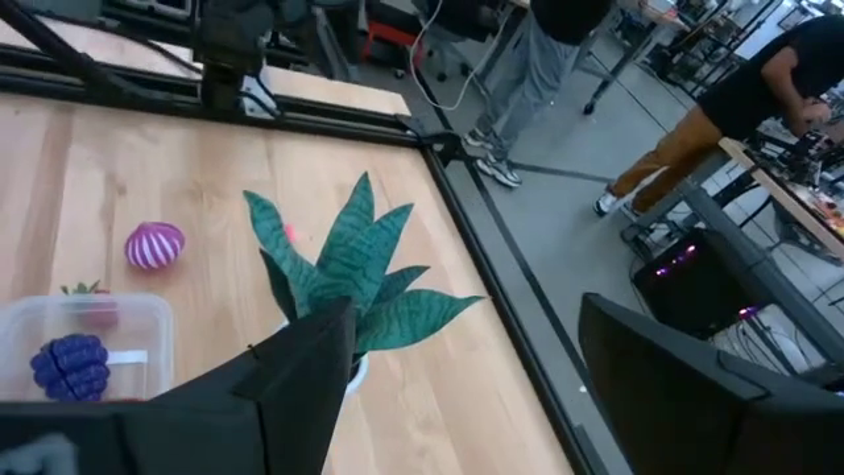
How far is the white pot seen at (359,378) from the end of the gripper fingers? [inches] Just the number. 13.1
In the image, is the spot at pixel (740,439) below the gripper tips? yes
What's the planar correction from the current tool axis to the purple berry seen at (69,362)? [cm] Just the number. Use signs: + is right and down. -29.9, 15.7
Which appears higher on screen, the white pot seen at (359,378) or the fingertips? the fingertips
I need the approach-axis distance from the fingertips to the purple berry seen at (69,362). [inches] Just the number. 7.3
